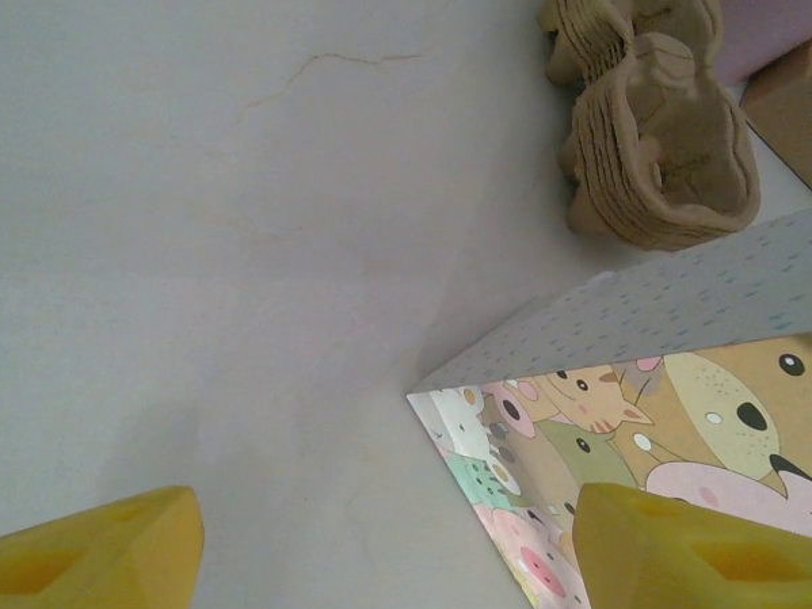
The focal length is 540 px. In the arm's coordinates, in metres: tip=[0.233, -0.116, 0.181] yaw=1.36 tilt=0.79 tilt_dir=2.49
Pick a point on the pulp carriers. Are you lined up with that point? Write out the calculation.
Pulp carriers: pixel (656, 151)
Where the gripper would land if it went straight down: (244, 474)
Gap right in the picture ~ 0.246 m
Gap up in the picture ~ 0.195 m
Picture right, in the arm's axes = (cos(yaw), sin(yaw)) = (cos(1.36), sin(1.36)) = (0.209, 0.978)
Picture up, in the arm's axes = (-sin(yaw), cos(yaw)) = (-0.978, 0.209)
Move = gap right * picture right + gap up * picture up = 0.246 * (0.209, 0.978) + 0.195 * (-0.978, 0.209) = (-0.139, 0.281) m
New position = tip + move = (0.233, -0.116) + (-0.139, 0.281) = (0.094, 0.165) m
Length of the move = sqrt((-0.139)**2 + 0.281**2) = 0.313 m
Lined up (within 0.02 m)? 0.313 >= 0.02, so no
